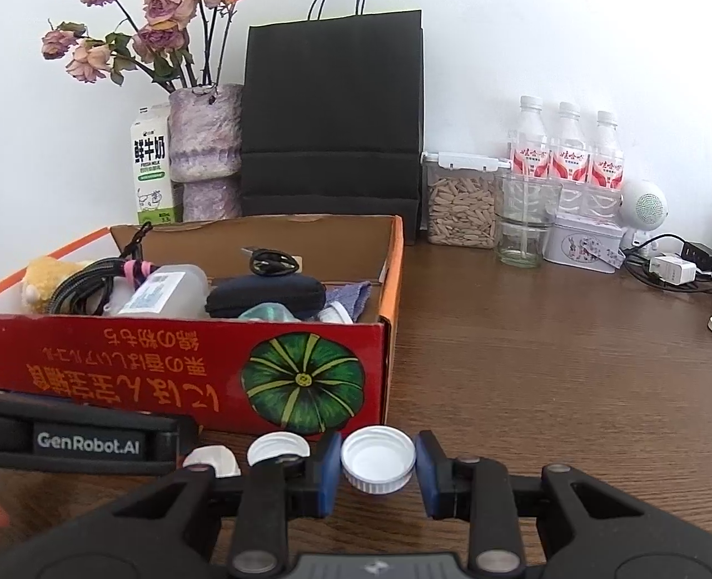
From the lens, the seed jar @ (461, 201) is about 53.9cm away.
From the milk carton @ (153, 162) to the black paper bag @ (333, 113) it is 32.6cm.
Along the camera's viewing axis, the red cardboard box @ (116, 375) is 20.3cm out.
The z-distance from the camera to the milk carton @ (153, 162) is 62.3cm.
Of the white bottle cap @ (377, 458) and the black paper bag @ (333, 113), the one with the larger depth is the black paper bag.
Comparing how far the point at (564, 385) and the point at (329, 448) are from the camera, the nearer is the point at (329, 448).
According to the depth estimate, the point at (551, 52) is 52.1cm from the camera.
